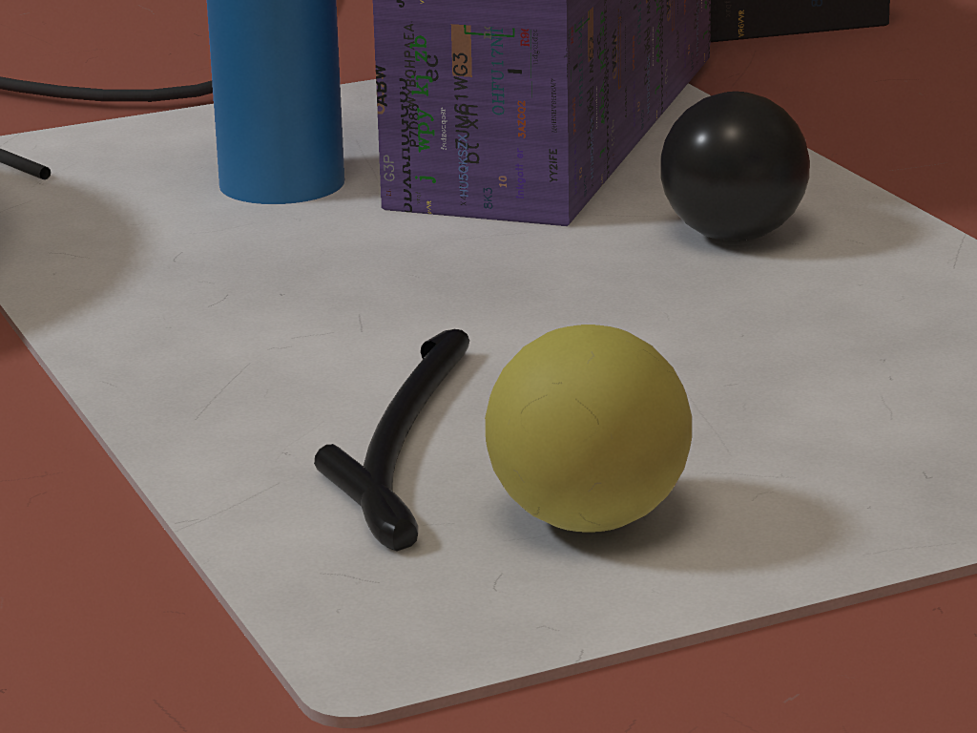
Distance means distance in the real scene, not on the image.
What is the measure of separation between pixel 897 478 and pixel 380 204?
21.8cm

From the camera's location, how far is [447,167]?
2.320ft

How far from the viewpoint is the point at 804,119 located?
79.4 centimetres

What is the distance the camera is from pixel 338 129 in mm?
731

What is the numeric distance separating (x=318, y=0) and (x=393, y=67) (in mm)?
30

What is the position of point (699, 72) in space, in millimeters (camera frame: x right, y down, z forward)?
(69, -97, 843)

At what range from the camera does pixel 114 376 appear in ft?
2.02

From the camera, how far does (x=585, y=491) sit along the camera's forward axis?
513 mm

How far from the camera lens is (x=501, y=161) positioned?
2.302 feet

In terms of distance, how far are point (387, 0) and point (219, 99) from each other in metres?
0.06

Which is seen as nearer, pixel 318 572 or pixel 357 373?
pixel 318 572

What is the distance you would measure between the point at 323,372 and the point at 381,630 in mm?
128

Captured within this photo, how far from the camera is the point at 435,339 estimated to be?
0.61 meters

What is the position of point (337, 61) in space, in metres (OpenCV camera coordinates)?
(-0.043, -0.086, 0.725)

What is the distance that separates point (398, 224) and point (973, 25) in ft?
0.90

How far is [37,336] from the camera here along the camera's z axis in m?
0.64

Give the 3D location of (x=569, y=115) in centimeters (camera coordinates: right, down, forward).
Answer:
(2.2, -6.7, 69.2)

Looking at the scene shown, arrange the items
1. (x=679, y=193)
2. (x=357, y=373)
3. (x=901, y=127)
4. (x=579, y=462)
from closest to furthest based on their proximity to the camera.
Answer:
(x=579, y=462)
(x=357, y=373)
(x=679, y=193)
(x=901, y=127)

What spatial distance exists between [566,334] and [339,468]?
0.06 meters

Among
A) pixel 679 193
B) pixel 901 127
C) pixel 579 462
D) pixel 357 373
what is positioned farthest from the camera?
pixel 901 127

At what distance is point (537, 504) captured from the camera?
52.0 cm

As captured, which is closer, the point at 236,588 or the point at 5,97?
the point at 236,588

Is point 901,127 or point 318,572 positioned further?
point 901,127
